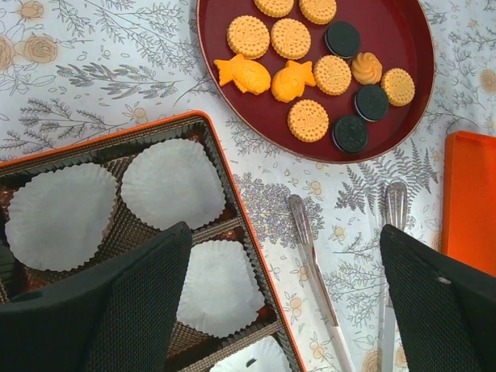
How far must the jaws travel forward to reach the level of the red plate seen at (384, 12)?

0.395 metres

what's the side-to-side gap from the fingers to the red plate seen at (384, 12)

right 0.126 metres

